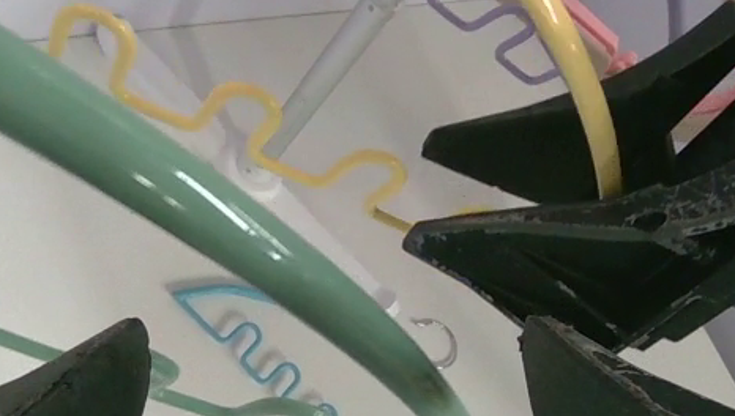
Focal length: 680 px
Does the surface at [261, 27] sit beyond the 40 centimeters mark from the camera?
Yes.
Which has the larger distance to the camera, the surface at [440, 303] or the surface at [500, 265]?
The surface at [440, 303].
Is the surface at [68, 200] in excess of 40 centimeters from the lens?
Yes.
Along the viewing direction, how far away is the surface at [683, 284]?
About 20.9 centimeters.
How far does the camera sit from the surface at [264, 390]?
About 55.5 centimeters.
